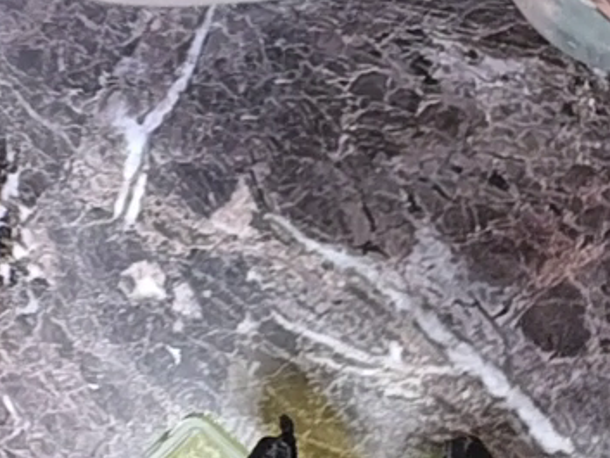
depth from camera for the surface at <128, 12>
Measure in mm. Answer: 171
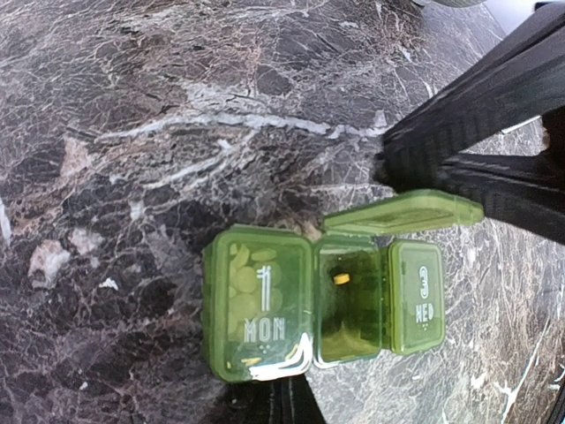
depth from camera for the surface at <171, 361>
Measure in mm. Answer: 85
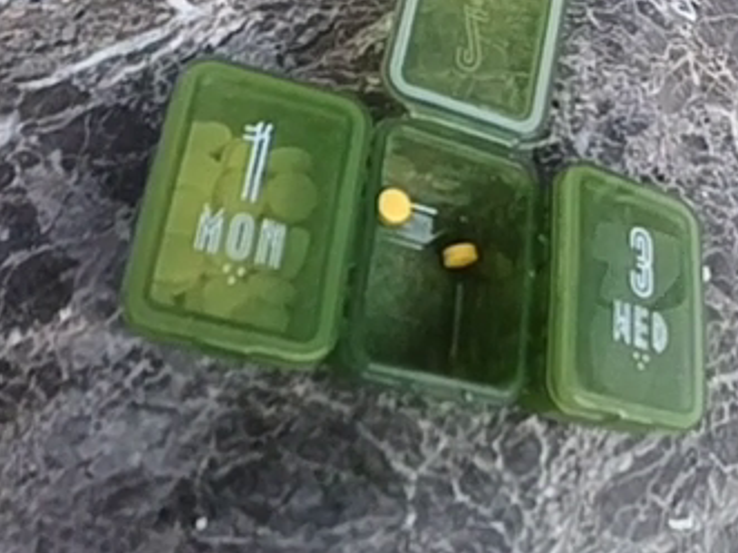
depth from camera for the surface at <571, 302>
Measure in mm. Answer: 107
